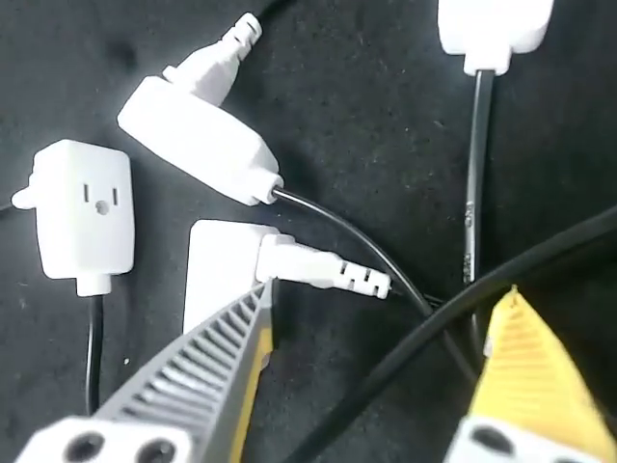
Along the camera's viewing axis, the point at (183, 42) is 174 mm out.
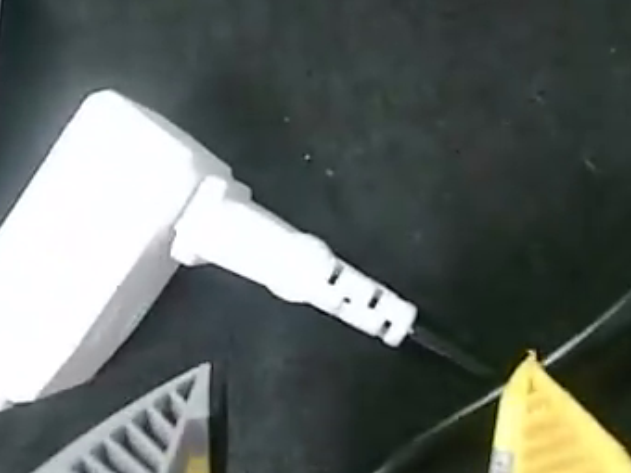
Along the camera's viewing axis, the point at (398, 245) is 141 mm out.
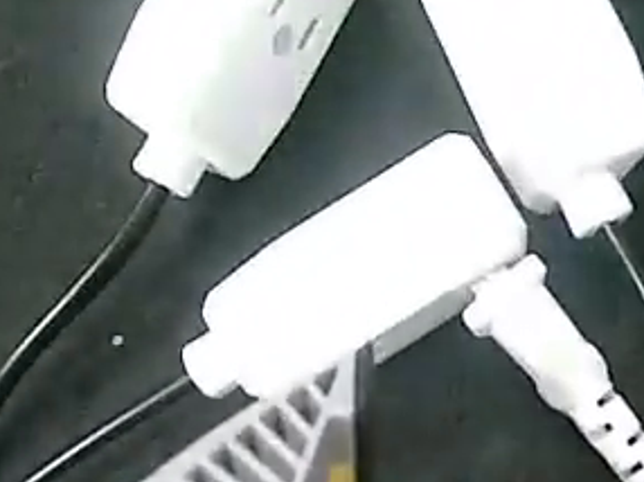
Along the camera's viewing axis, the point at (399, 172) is 155 mm out.
